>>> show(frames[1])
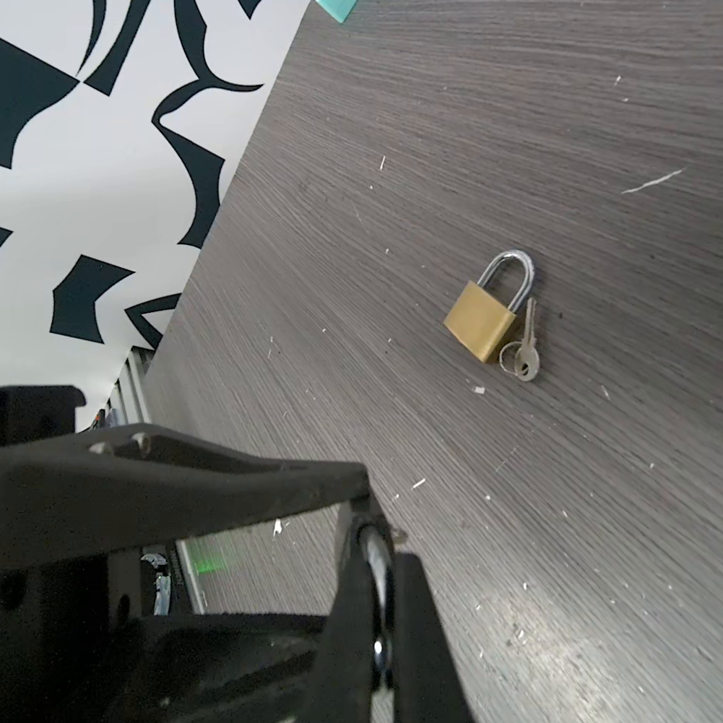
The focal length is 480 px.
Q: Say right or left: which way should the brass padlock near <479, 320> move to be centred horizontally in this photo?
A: left
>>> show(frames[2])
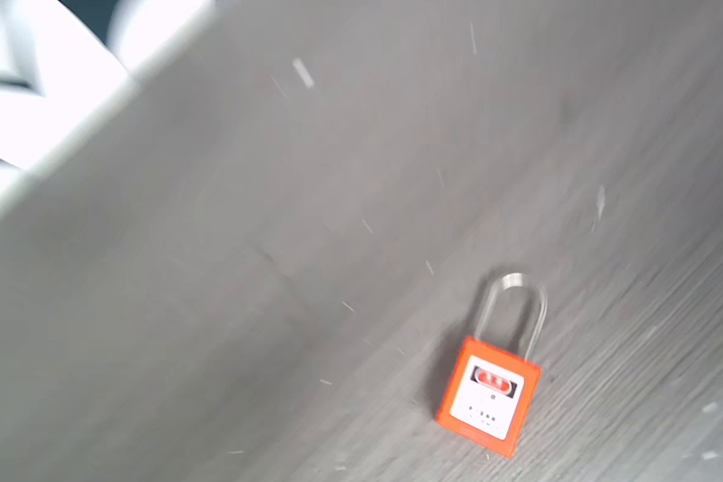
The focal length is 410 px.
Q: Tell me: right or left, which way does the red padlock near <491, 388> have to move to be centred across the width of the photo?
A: left
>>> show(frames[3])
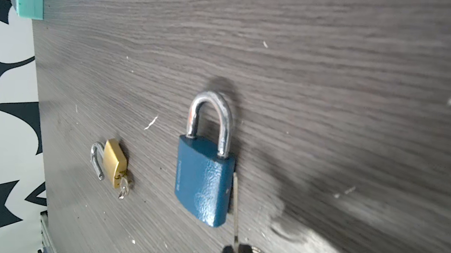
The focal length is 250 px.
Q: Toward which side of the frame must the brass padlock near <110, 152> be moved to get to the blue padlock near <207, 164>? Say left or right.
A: right
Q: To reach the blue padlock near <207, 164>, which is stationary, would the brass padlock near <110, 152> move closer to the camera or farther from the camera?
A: closer
